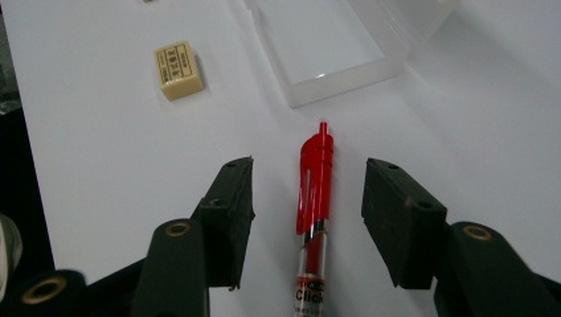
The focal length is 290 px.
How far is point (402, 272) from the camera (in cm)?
7.4
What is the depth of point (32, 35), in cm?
21.3
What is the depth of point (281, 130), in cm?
15.7
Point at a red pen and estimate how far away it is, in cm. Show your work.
Pixel: (315, 198)
Edge pixels: (296, 218), (327, 220)
Size in the image = sqrt((327 - 296)**2 + (220 - 218)**2) = 31 px
True size ~ 1.4 cm
Distance from the camera = focal length * true size / size in the image = 290 * 1.4 / 31 = 13.1 cm
